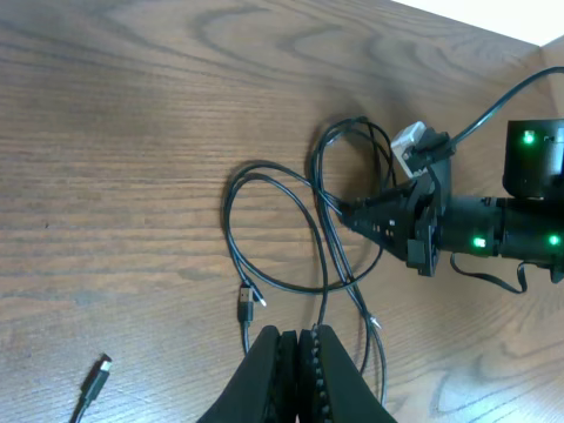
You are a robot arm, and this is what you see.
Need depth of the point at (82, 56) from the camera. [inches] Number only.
12.8

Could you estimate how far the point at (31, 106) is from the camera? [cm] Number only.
30.0

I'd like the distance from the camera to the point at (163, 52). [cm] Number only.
36.4

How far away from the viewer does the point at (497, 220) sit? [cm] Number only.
32.3

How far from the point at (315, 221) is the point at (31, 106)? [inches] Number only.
10.8

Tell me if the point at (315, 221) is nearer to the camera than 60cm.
Yep.

